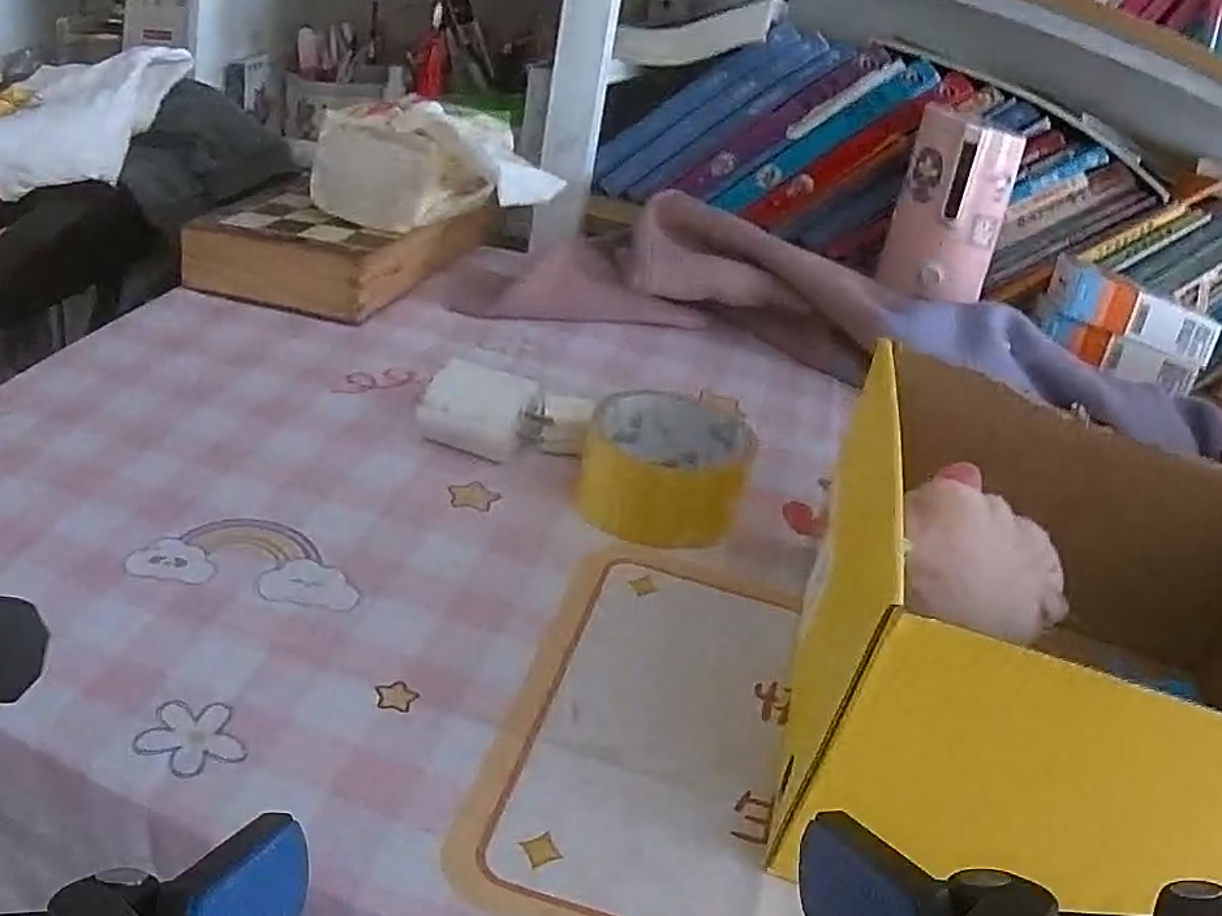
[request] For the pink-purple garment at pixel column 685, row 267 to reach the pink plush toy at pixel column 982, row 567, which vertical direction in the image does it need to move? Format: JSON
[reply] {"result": "down"}
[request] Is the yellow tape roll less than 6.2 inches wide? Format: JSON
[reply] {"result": true}
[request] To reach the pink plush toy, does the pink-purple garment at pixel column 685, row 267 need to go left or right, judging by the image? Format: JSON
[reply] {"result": "right"}
